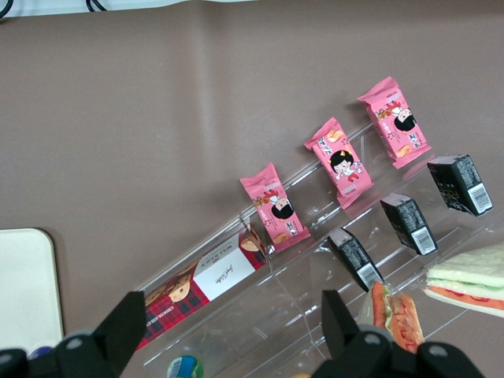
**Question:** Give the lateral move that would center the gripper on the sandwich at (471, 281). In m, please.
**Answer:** 0.238 m to the right

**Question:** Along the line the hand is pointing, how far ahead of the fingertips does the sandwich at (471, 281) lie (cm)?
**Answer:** About 15.8 cm

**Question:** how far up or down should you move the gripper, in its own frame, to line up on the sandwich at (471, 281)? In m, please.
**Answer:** 0.065 m down

